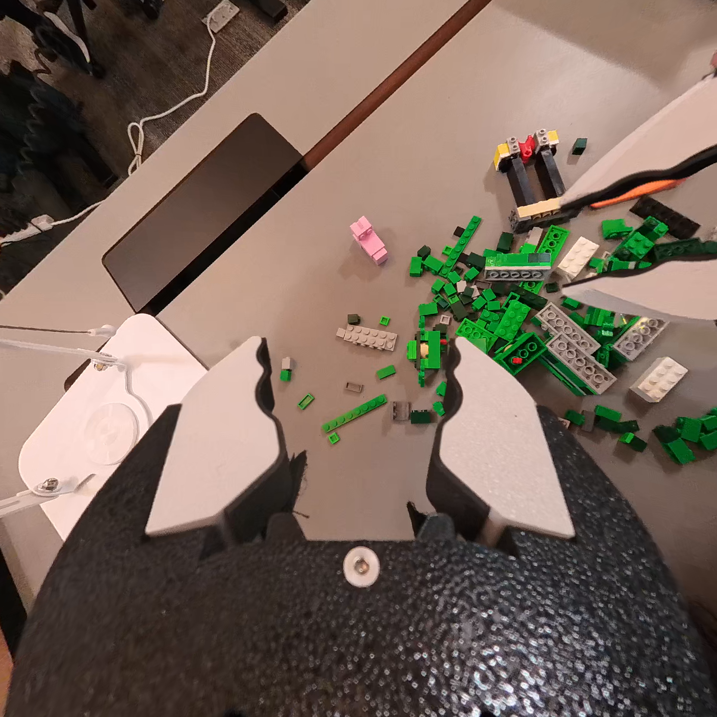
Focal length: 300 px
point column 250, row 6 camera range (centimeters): 136.6
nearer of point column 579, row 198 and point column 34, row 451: point column 579, row 198
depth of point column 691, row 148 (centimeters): 10.3
